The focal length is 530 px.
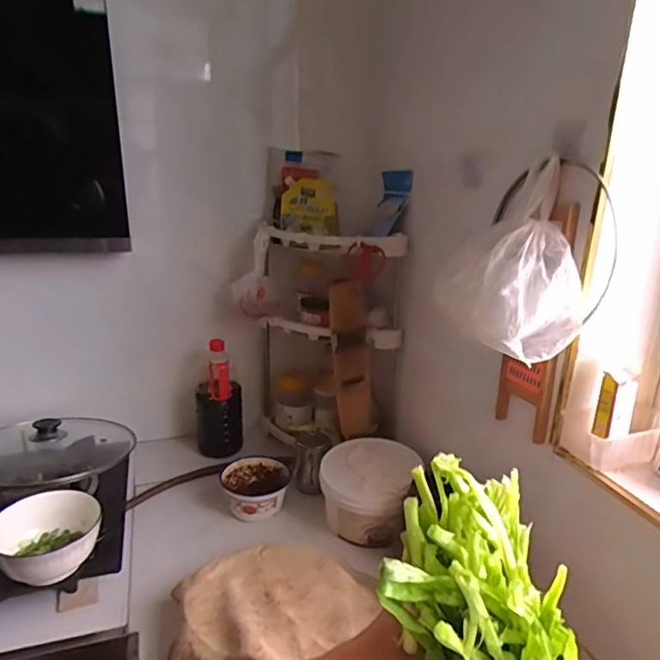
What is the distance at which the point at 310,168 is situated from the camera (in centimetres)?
127.5

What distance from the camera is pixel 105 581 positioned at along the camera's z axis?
0.89 meters

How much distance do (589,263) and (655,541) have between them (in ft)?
1.32

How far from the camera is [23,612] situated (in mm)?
833

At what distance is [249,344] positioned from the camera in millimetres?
1345

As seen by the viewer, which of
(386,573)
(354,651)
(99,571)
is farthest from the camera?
(99,571)

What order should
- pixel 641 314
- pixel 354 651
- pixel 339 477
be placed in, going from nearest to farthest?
pixel 354 651, pixel 641 314, pixel 339 477

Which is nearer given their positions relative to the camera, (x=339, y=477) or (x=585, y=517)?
(x=585, y=517)

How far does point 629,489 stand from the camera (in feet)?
2.19

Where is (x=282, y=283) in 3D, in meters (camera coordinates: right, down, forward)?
(-0.118, -0.116, 1.299)

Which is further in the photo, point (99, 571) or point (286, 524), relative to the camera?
point (286, 524)

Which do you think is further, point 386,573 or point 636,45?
point 636,45

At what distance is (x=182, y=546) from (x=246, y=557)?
25.1cm

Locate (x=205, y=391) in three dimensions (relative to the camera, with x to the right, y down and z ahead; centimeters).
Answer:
(-29.6, 14.6, 125.2)

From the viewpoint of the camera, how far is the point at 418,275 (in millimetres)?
1097

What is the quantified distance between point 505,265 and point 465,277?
76mm

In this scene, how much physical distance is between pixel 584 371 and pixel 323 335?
607mm

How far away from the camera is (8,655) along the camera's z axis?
2.581 feet

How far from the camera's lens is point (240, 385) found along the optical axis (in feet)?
4.38

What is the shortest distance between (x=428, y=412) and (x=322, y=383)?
322 millimetres

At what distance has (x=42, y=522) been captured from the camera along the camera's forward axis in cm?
84.0

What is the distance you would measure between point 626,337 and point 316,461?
25.27 inches

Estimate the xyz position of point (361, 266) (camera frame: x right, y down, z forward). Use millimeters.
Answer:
(66, -134, 1112)
